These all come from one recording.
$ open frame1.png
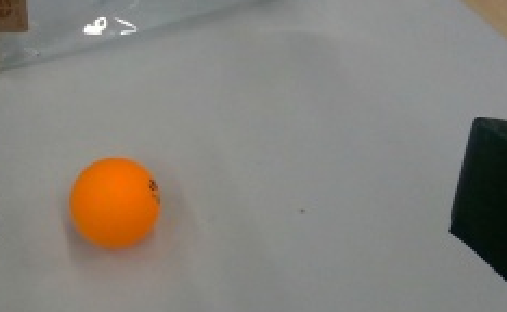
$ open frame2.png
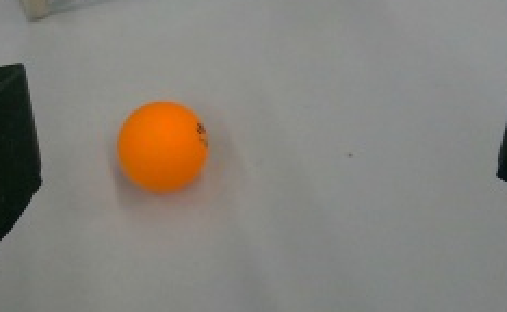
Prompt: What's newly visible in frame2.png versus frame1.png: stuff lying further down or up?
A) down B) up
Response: A

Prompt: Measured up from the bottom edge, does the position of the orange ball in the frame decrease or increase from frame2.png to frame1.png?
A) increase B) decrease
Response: B

